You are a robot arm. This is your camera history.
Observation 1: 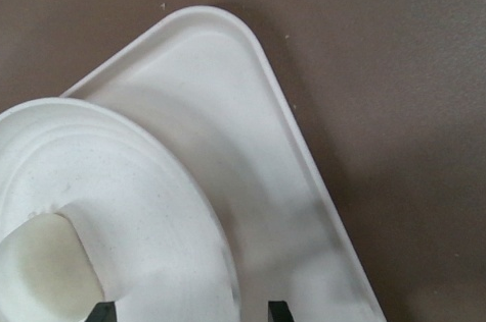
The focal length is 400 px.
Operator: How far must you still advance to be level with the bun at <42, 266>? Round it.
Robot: 4 centimeters in the pointing direction.
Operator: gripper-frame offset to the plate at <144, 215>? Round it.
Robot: 3 centimeters left, 3 centimeters up and 5 centimeters forward to reach the plate at <144, 215>.
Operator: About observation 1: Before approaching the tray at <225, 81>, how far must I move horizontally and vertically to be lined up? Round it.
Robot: You'd go 1 centimeter right and 10 centimeters up.
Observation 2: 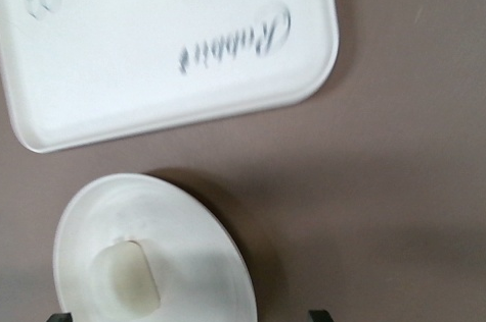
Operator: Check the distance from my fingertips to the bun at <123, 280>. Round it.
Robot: 16 centimeters in a straight line.
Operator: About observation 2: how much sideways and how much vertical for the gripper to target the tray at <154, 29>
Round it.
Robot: 4 centimeters left and 15 centimeters up, roughly.
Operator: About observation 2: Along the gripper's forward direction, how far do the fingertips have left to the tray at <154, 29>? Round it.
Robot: That'd be 15 centimeters.
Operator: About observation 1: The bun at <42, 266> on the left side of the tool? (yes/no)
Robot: yes
